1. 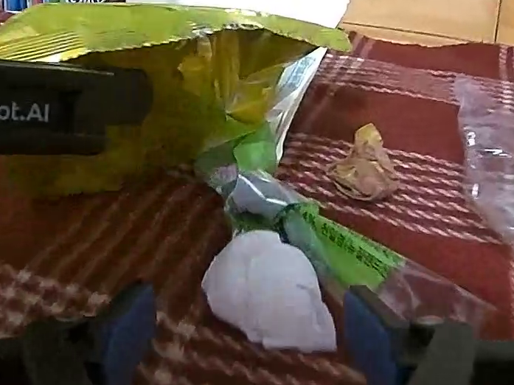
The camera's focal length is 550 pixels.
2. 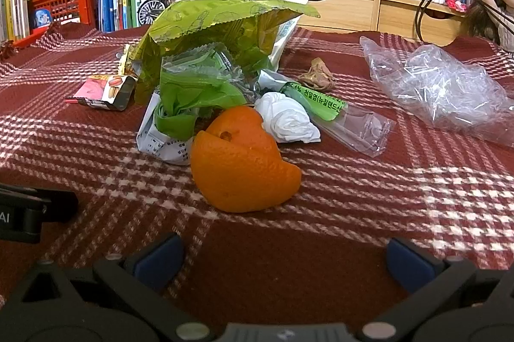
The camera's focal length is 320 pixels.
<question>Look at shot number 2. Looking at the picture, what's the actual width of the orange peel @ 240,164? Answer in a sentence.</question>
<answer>The orange peel @ 240,164 is approximately 4.9 centimeters in width.</answer>
